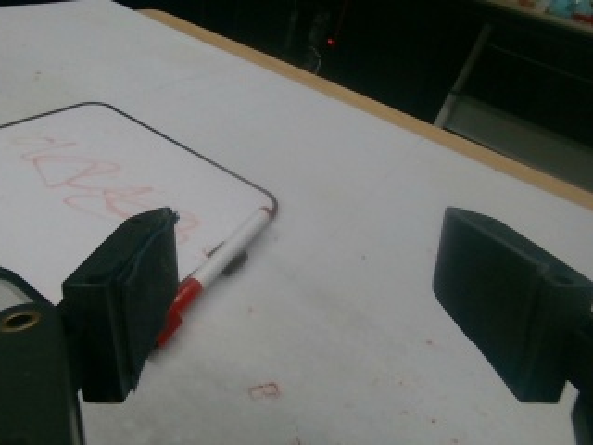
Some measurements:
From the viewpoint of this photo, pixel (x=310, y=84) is 54.2 centimetres away.
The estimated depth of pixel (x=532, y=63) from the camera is 144.1 centimetres.
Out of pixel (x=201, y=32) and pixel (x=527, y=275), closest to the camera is pixel (x=527, y=275).
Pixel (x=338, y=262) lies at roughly 26.4 centimetres from the camera.
